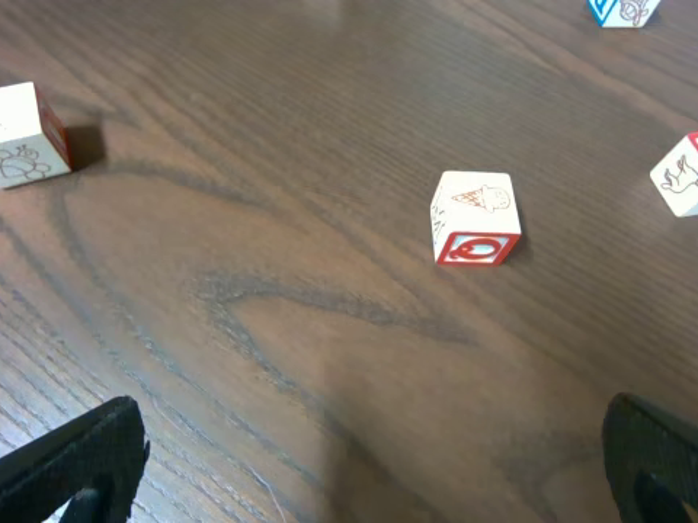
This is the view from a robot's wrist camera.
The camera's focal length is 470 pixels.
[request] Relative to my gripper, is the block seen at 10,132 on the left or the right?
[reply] left
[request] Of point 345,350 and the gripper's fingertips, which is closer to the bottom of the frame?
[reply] the gripper's fingertips
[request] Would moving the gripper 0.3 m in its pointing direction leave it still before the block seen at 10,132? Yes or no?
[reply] no
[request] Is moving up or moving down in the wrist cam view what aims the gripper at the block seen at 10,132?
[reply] up
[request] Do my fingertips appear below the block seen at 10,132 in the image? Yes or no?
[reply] yes
